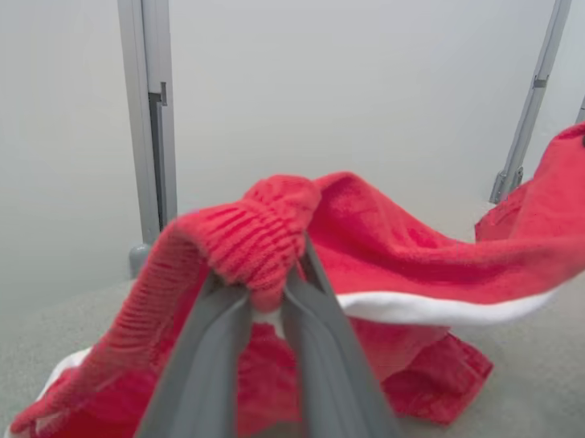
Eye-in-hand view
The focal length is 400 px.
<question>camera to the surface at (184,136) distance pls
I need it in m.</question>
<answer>0.604 meters</answer>
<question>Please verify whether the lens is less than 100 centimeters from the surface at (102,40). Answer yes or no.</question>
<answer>yes</answer>
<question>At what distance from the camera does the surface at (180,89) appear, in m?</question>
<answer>0.568 meters</answer>
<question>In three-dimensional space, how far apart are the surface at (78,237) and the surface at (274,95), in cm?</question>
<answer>38.6 centimeters</answer>
